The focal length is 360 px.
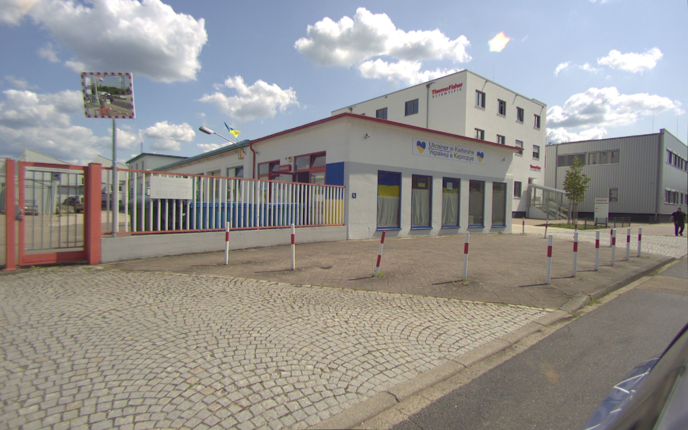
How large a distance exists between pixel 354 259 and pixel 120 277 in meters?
5.08

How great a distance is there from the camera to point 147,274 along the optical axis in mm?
6757

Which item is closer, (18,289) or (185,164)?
(18,289)

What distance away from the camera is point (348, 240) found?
12842 millimetres

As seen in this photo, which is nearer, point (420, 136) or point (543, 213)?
point (420, 136)

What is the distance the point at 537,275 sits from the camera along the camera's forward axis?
290 inches

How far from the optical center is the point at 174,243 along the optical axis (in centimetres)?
861

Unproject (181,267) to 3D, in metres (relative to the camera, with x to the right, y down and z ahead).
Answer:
(-3.29, 1.12, 7.38)

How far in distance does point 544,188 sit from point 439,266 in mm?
45379

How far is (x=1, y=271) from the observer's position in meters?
6.55

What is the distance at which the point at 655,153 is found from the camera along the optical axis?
42.8m

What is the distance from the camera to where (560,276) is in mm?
7273

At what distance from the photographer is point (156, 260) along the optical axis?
7.99 meters

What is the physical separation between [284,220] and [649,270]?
9.89 m

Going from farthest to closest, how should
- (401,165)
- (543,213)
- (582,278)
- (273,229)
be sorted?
(543,213)
(401,165)
(273,229)
(582,278)

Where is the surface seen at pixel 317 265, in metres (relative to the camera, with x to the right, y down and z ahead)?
(-0.48, 1.18, 7.94)

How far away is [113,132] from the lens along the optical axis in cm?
757

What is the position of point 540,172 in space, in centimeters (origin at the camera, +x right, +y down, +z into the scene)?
(2455, -446, 4330)

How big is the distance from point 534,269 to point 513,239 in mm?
7500

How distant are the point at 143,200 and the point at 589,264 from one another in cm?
1116

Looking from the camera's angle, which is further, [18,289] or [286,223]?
[286,223]

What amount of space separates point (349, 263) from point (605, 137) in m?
52.6

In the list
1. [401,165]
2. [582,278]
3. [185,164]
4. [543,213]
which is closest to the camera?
[582,278]
